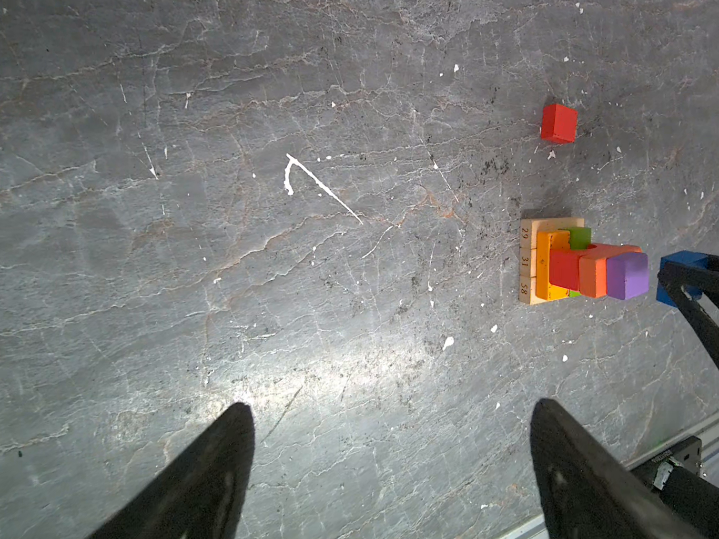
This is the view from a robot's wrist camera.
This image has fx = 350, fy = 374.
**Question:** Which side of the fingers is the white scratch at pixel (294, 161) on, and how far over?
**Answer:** 0.064 m to the left

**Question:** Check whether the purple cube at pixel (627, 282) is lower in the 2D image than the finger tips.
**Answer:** no

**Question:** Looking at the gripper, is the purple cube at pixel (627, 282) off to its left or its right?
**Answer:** right

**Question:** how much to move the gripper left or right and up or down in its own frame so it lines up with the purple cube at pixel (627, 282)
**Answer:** 0.181 m to the right and 0.071 m down

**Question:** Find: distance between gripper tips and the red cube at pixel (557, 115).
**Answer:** approximately 0.314 m

